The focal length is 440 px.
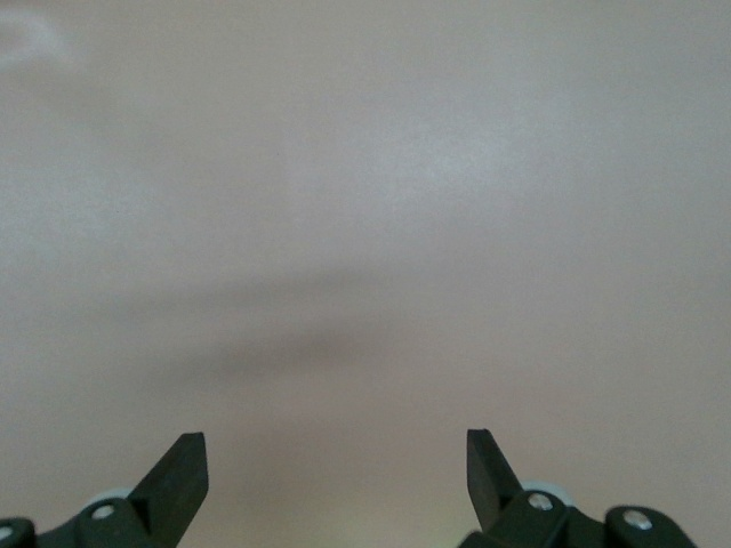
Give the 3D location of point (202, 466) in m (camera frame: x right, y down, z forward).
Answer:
(-0.059, 0.068, 0.157)

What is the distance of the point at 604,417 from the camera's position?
0.666 metres

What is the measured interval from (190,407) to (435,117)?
56.7 cm

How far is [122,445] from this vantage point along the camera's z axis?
0.692 m

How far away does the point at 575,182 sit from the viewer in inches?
24.37

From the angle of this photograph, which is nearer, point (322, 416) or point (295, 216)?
point (295, 216)

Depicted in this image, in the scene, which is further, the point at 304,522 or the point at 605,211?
the point at 304,522

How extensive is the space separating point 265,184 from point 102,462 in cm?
51.4

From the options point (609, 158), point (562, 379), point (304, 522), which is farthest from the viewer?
point (304, 522)

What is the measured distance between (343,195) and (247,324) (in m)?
0.239

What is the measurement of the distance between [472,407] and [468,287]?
18.5 cm

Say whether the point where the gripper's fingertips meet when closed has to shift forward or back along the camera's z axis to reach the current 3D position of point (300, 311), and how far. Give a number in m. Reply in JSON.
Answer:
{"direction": "forward", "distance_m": 0.493}

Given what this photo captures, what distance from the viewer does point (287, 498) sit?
700 millimetres

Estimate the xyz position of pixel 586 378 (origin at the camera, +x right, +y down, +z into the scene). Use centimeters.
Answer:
(32.7, 15.4, 65.9)

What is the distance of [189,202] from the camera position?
63.8 centimetres

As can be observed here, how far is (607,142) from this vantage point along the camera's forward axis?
61.0 cm

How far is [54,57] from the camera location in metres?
0.615

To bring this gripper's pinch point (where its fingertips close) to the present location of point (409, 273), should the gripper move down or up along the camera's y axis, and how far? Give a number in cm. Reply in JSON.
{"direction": "up", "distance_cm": 6.3}

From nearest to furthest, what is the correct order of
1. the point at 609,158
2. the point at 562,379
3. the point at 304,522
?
the point at 609,158 → the point at 562,379 → the point at 304,522

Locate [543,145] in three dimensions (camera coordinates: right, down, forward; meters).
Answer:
(0.244, -0.182, 0.613)

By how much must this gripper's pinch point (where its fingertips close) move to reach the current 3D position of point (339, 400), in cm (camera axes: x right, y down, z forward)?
(-3.3, 13.0, 51.1)

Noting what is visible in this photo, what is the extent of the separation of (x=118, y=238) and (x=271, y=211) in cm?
23.2

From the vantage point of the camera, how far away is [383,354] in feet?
2.174

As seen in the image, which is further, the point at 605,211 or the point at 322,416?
the point at 322,416

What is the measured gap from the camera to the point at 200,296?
2.157 ft

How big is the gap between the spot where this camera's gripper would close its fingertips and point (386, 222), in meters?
0.492

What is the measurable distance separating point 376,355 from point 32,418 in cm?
55.1
